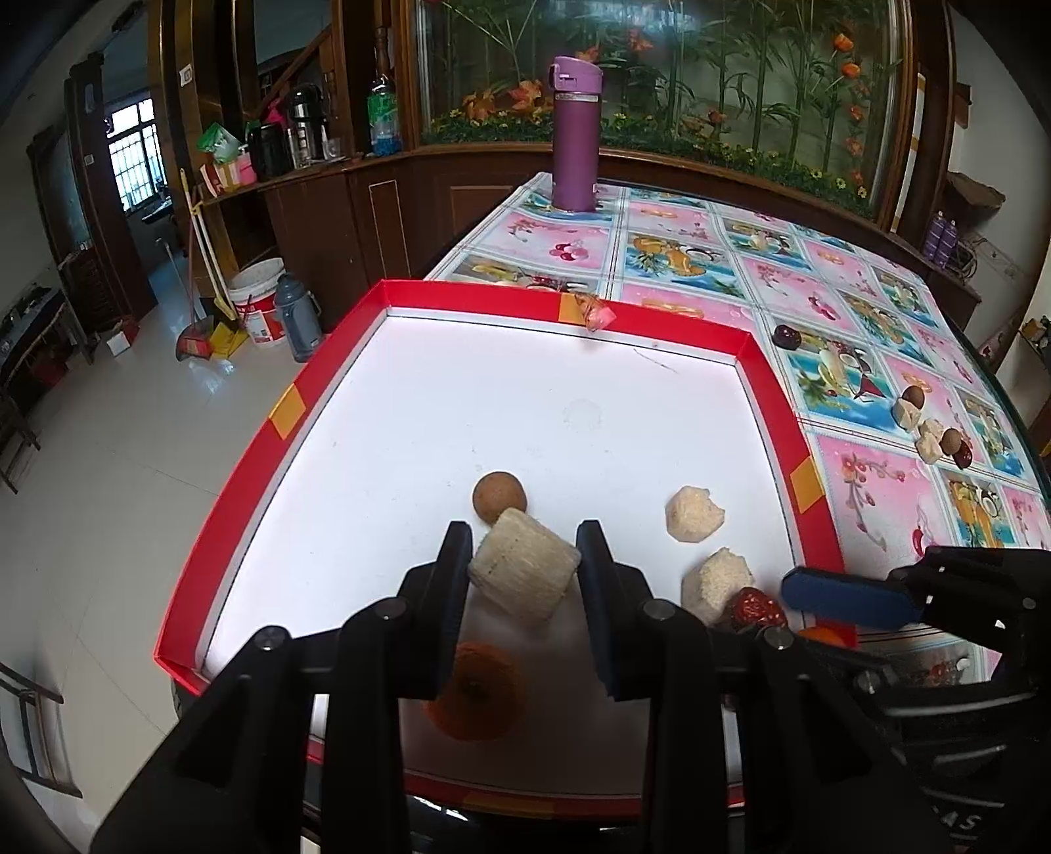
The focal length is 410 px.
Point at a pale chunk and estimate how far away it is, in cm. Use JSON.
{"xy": [523, 567], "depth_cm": 10.5}
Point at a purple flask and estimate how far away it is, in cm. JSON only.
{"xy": [582, 129], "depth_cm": 39.9}
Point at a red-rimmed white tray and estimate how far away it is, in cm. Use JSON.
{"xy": [439, 383], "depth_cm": 22.3}
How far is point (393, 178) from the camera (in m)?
1.156
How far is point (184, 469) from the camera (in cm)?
107.8
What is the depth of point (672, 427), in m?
0.209
